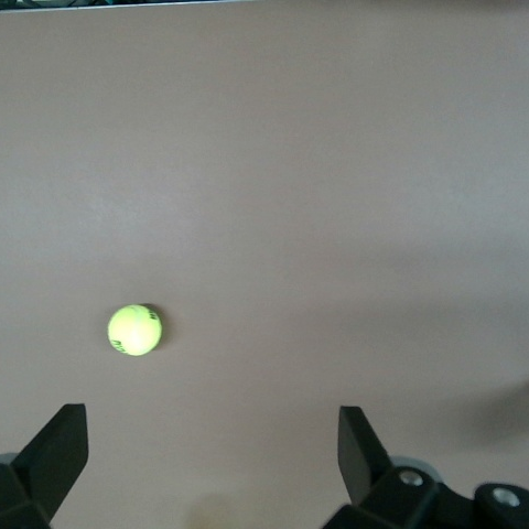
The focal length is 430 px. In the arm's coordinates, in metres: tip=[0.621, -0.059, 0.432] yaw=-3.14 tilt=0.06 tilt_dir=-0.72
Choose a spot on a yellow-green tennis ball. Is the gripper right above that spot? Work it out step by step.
Yellow-green tennis ball: pixel (133, 325)
Where the gripper would land: (246, 297)
Offset right in the image ≈ -0.145 m
Offset up in the image ≈ -0.029 m
Image right, in the arm's axes = (cos(yaw), sin(yaw)) = (cos(-3.14), sin(-3.14)) = (-1.000, -0.002)
Image up, in the arm's axes = (-sin(yaw), cos(yaw)) = (0.002, -1.000)
Move = offset right * image right + offset up * image up = -0.145 * (-1.000, -0.002) + (-0.029) * (0.002, -1.000) = (0.145, 0.029) m
Goal = tip + move = (0.621, -0.059) + (0.145, 0.029) = (0.766, -0.030) m
Length of the move = sqrt(0.145^2 + 0.029^2) = 0.148 m
Lined up (within 0.02 m)? 0.148 >= 0.02, so no
